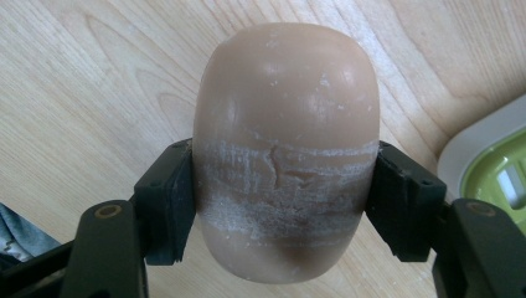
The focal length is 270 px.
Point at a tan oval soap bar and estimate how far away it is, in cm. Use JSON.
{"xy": [287, 122], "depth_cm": 6.7}
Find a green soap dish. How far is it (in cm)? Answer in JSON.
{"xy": [483, 158], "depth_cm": 11.9}
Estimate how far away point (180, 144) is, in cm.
9.4
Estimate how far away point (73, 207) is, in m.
0.168
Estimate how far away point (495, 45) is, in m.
0.128
